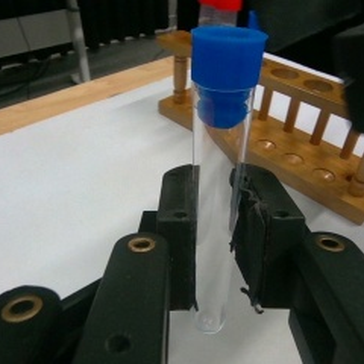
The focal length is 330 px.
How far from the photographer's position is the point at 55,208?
10.36 inches

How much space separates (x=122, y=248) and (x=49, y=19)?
1.785m

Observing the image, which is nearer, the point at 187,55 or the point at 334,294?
the point at 334,294

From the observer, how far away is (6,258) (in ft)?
0.741

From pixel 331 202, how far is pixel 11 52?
1672 mm

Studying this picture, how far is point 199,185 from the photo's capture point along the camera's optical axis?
75 mm

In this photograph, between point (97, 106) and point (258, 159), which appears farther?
point (97, 106)

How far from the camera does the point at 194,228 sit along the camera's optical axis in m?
0.082

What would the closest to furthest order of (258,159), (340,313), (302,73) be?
(340,313) → (302,73) → (258,159)

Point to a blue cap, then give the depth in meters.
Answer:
(228,62), 0.057 meters

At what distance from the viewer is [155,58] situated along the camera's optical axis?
2.163 metres

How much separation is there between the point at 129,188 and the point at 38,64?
2.075m

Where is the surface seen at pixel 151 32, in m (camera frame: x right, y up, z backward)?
(-0.232, 1.113, -2.453)

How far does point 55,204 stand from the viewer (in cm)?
26.7

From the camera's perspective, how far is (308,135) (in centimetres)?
32.4

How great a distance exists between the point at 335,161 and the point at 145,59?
203.8cm

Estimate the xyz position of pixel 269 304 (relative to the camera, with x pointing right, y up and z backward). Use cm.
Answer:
(2.2, -3.1, -8.3)

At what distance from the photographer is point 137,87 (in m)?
0.476
